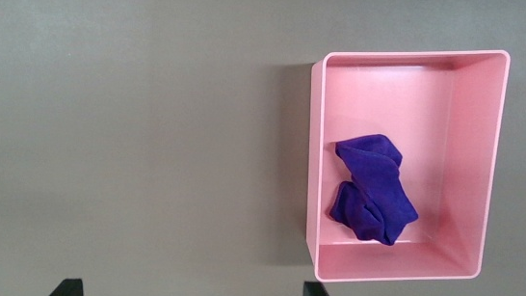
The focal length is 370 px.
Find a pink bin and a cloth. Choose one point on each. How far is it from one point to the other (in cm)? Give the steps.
Pink bin: at (479, 162), depth: about 52.1 cm
Cloth: at (374, 192), depth: about 55.4 cm
Gap across the image: about 14.3 cm
Depth gap = 55.4 - 52.1 = 3.3 cm
Straight-line distance = sqrt(gap across the image^2 + depth gap^2) = sqrt(14.3^2 + 3.3^2) = 14.7 cm
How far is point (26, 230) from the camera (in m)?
0.620
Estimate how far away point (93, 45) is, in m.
0.560
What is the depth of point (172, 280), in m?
0.639
